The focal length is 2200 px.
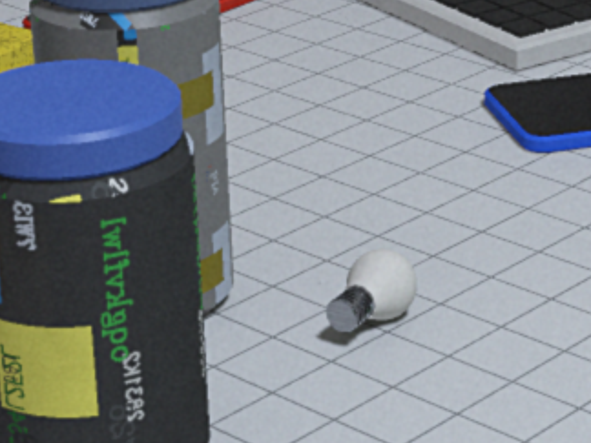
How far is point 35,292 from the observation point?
0.699m

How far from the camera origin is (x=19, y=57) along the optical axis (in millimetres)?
1071

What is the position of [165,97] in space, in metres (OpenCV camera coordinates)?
(-0.042, -0.040, 0.708)

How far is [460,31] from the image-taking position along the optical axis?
44.21 inches

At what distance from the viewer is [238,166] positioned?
995 millimetres

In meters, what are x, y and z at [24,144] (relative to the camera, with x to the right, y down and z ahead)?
(-0.083, -0.024, 0.682)

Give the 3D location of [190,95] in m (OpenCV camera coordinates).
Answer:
(-0.039, -0.046, 0.815)

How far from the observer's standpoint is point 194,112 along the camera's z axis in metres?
0.818

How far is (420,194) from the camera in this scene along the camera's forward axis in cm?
95.9

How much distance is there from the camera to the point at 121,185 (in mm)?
690

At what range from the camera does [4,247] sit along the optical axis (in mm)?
696

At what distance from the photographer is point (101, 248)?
27.28 inches
